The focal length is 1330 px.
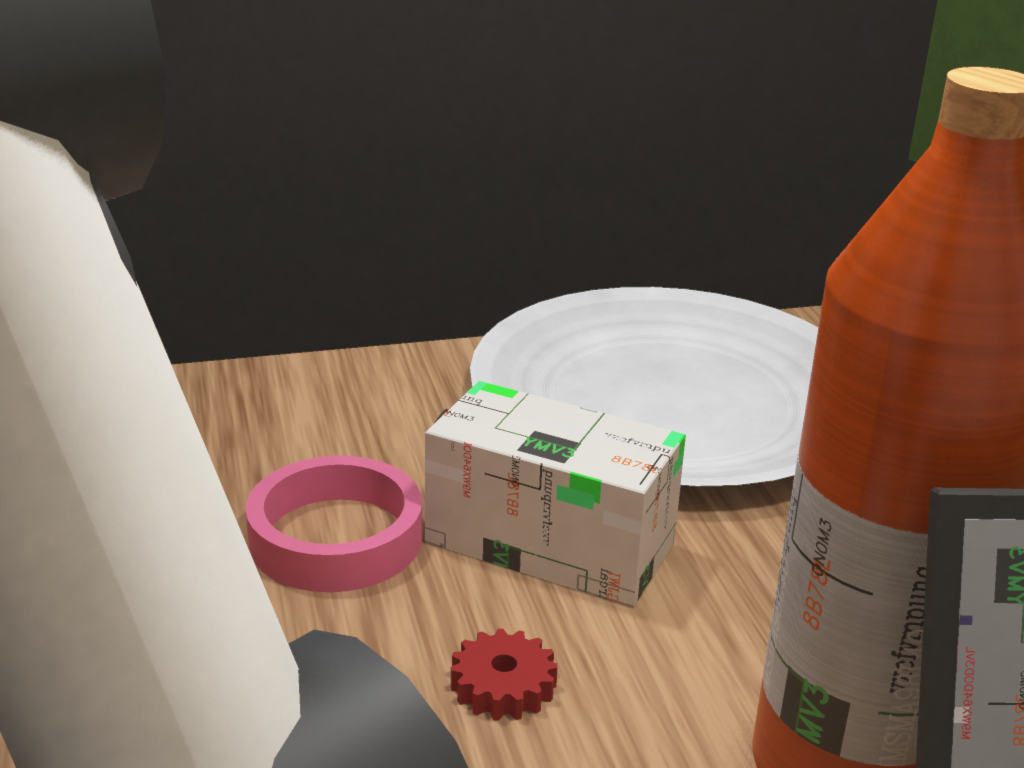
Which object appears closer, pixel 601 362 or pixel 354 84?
pixel 601 362

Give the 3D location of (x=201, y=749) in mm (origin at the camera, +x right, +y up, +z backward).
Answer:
(-62, -73, -266)

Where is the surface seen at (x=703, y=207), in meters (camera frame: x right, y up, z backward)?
(0.184, 0.170, -1.278)

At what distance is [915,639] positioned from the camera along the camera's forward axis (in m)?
0.508

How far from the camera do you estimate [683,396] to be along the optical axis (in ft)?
2.869

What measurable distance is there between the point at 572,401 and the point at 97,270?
23.74 inches

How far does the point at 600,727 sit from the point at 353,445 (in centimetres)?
27.6

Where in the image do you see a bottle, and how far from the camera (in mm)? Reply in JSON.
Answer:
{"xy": [899, 434], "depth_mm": 470}

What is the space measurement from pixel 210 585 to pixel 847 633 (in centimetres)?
31.4

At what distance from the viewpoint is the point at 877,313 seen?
1.508 ft

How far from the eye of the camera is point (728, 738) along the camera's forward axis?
60.7 centimetres

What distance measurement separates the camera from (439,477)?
705 mm

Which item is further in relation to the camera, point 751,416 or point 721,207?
point 721,207

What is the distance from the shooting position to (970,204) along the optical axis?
0.446m

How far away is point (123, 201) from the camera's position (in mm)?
1133

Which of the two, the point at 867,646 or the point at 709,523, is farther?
the point at 709,523

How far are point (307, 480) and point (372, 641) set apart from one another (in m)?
0.128

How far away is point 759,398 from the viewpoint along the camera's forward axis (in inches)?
34.46
